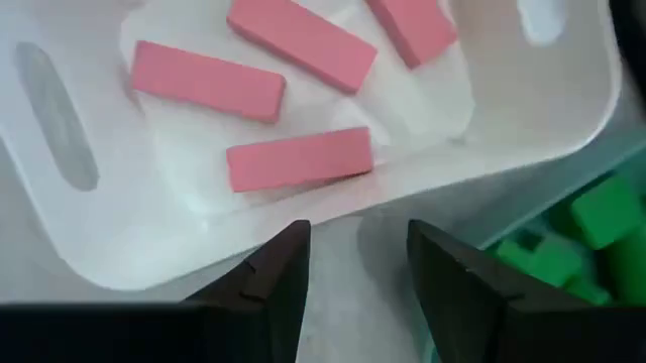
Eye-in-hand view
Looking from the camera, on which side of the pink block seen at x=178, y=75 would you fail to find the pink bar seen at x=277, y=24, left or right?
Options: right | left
left
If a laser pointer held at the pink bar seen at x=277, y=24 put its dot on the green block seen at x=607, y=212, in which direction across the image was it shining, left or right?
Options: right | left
right
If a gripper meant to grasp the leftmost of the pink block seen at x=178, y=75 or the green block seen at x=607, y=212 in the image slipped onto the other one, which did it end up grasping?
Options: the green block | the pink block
the green block
